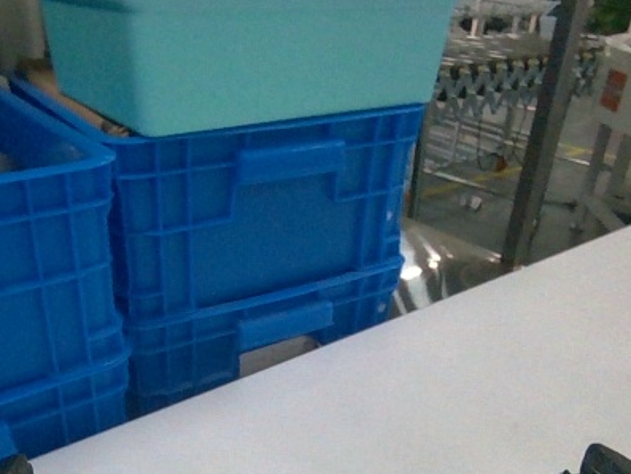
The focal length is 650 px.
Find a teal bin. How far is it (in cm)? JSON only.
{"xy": [170, 56], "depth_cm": 45.6}
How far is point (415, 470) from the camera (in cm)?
47.4
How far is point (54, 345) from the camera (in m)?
0.467
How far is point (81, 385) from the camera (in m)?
0.497
